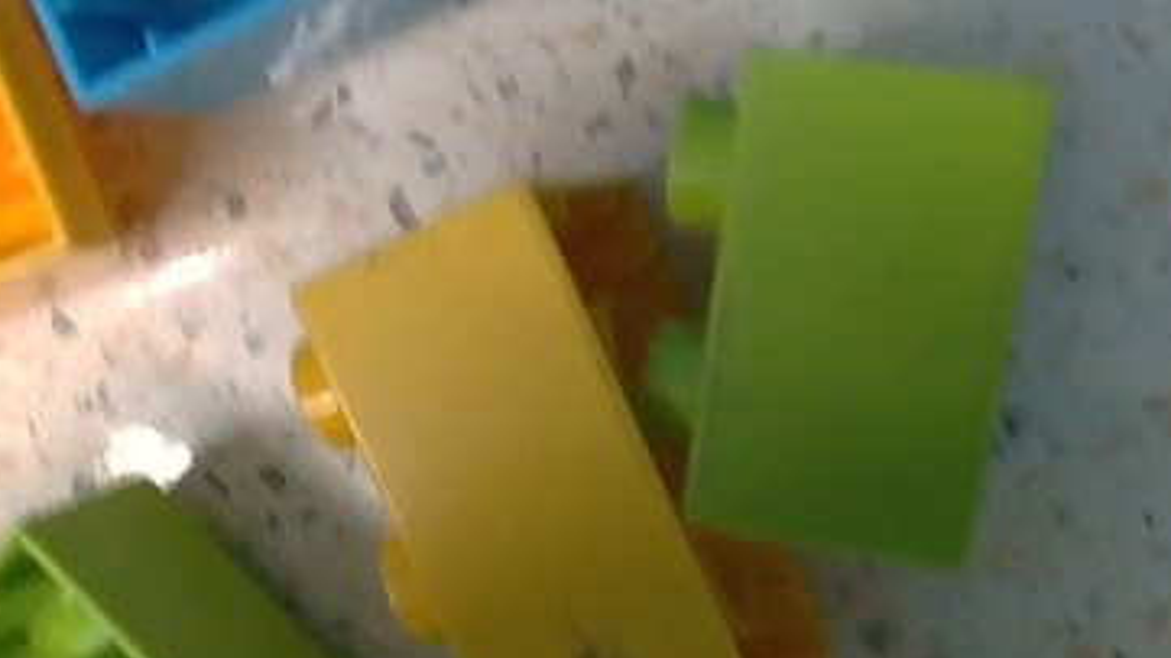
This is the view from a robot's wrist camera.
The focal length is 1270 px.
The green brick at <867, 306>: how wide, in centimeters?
approximately 1.9 centimeters
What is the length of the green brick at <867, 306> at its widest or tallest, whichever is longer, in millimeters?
approximately 31 millimeters
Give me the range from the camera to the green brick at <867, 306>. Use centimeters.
approximately 8.0 centimeters
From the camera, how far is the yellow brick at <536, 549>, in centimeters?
approximately 8.8 centimeters
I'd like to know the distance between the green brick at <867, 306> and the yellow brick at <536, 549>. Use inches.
approximately 1.1 inches
